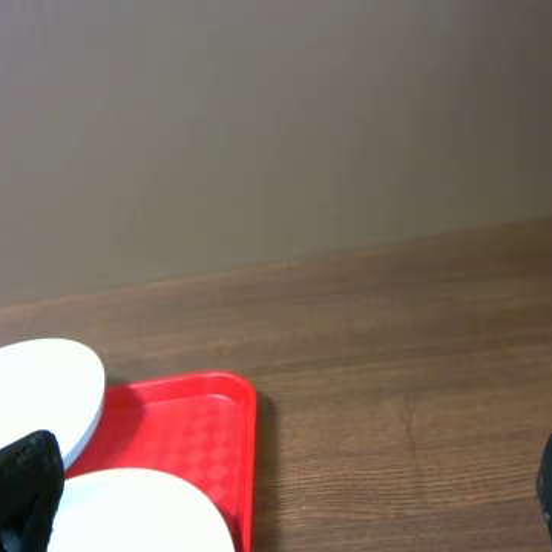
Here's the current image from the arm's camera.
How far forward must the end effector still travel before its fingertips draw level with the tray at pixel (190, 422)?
approximately 22.8 centimeters
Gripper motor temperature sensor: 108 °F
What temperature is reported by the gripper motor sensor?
The gripper motor sensor reports a temperature of 108 °F.
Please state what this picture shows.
The picture shows a red tray and two white, rounded objects on a brown wooden surface, with a plain greyish wall behind them.
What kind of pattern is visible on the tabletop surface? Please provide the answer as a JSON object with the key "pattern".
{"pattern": "wood grain"}
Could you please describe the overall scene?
A brown surface with a wood grain extends across the lower part of the view, in front of a plain greyish wall. A red tray with a raised rim lies at the lower left, together with two smooth white objects with rounded edges. Dark gripper parts are visible at the left and right edges, and the rest of the surface is empty.
